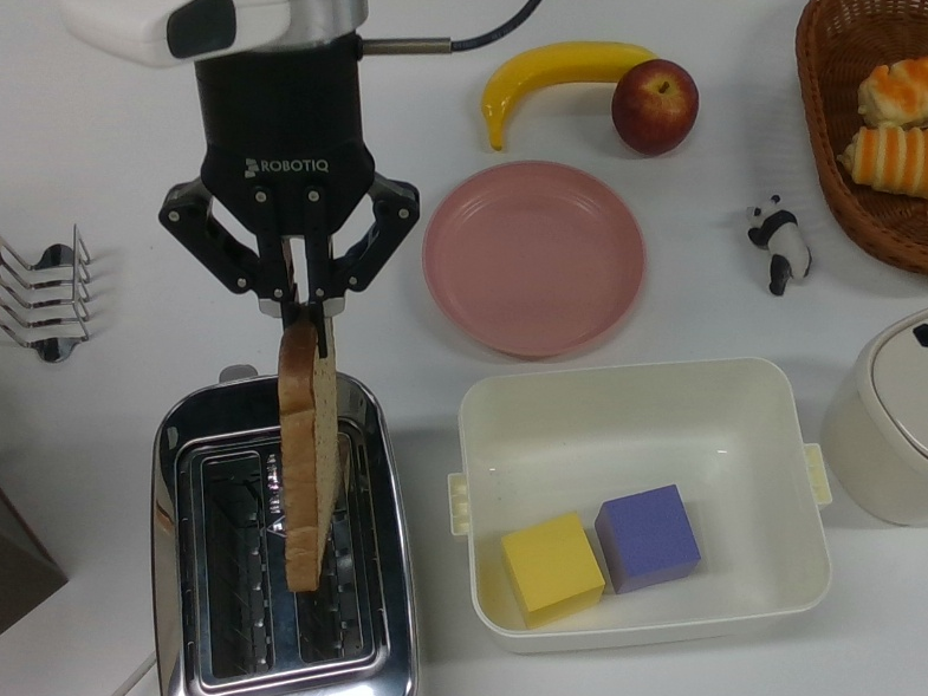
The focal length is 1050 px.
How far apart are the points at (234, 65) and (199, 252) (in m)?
0.11
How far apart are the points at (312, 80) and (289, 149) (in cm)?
3.3
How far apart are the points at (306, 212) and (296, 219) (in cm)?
1.3
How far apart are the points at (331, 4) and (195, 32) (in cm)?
6.2
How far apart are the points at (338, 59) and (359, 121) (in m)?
0.04
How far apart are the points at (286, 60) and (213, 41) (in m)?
0.04
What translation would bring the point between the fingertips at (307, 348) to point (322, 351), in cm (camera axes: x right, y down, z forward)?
1.0, 0.2, -1.0
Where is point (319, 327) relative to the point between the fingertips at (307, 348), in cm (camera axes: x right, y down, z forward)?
1.0, -1.1, -2.0
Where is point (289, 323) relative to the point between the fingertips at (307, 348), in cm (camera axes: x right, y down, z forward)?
-0.6, -1.3, -2.3
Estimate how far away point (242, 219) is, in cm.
52.6
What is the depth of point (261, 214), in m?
0.52
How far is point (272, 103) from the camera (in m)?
0.47
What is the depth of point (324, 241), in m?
0.53
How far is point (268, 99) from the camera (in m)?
0.47
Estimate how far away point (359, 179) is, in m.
0.52
